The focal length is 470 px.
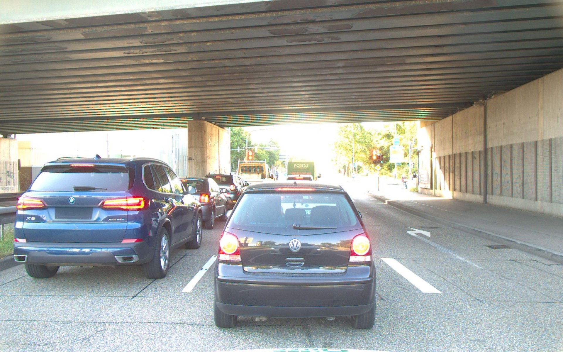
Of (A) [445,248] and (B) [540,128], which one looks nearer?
(A) [445,248]

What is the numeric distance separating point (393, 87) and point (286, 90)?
469 centimetres

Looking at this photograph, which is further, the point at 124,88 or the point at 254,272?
the point at 124,88

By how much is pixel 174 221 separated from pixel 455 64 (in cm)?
1234

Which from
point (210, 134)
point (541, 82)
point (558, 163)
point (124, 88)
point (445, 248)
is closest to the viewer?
point (445, 248)

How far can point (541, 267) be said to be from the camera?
8.25 meters

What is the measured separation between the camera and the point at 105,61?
15.3 m

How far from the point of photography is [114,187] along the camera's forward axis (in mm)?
6326

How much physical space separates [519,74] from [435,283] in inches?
553

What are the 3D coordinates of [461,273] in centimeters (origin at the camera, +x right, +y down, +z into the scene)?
(287, 156, 774)

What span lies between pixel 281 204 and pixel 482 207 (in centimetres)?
1658

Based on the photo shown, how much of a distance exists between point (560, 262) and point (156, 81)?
14905mm

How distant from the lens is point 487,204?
2047cm

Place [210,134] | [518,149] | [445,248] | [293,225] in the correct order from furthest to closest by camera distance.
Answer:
1. [210,134]
2. [518,149]
3. [445,248]
4. [293,225]

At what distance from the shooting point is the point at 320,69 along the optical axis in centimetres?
1704

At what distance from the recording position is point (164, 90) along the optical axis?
67.9 feet

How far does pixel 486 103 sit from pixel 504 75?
350 cm

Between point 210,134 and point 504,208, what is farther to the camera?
point 210,134

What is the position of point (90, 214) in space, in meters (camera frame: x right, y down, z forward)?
(-2.56, 0.52, 6.20)

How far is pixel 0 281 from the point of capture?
6.86 meters

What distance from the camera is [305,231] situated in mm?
4326

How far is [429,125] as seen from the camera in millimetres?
32792

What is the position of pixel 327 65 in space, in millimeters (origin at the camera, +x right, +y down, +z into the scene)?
(1429, -3514, 16223)
